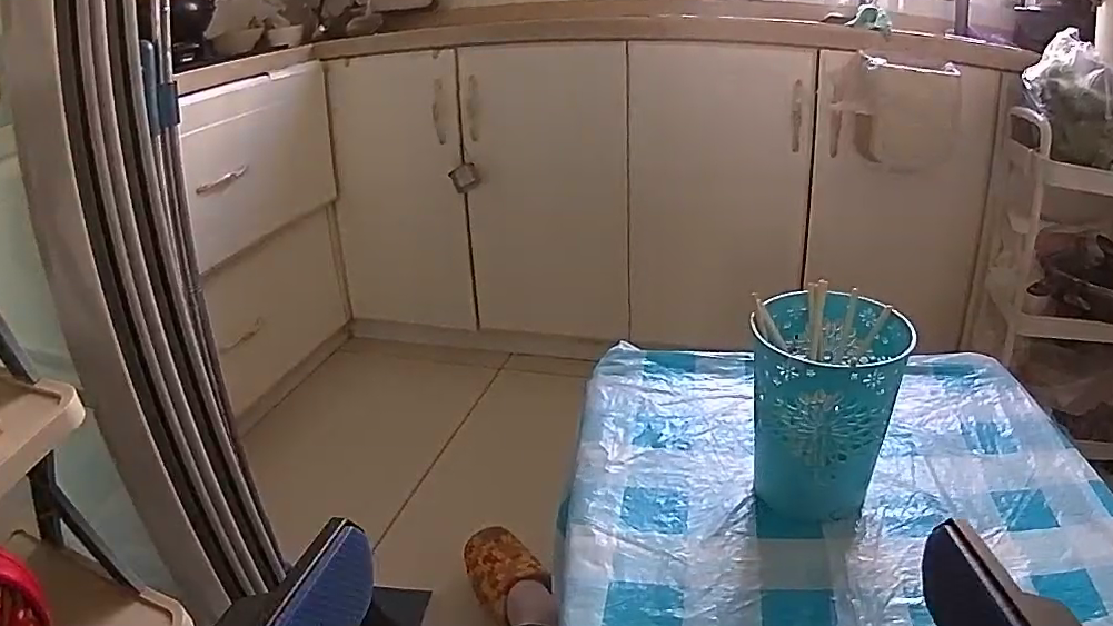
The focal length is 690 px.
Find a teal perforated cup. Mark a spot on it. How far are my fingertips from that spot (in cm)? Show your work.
Where the fingertips would meet: pixel (641, 511), depth: about 13.1 cm
Teal perforated cup: pixel (830, 414), depth: about 47.6 cm
Ahead = object depth - fingertip depth = 47.6 - 13.1 = 34.5 cm
Right of the fingertips: about 13.4 cm
Down from the fingertips: about 2.3 cm
Straight-line distance = sqrt(ahead^2 + right^2 + down^2) = sqrt(34.5^2 + 13.4^2 + 2.3^2) = 37.1 cm
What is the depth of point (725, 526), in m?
0.53
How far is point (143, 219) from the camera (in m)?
0.35
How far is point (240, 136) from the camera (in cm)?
111.5
